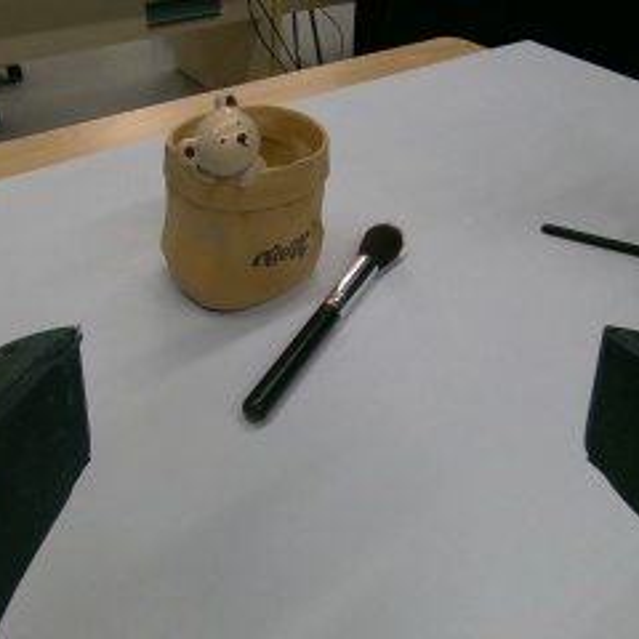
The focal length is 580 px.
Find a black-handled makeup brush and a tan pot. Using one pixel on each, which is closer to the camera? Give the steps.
Black-handled makeup brush: pixel (382, 246), depth ≈ 31.9 cm
Tan pot: pixel (243, 232), depth ≈ 26.2 cm
Depths: 26.2 < 31.9
Answer: tan pot
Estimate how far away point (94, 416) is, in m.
0.246
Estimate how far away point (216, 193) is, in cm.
24.9
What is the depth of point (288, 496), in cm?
22.2
